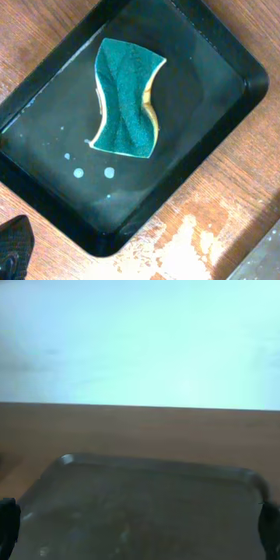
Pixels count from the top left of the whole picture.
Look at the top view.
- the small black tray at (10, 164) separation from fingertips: 25.3 centimeters.
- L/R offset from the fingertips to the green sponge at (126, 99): Left: 3.7 centimeters.
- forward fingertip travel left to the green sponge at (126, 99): 18.8 centimeters.
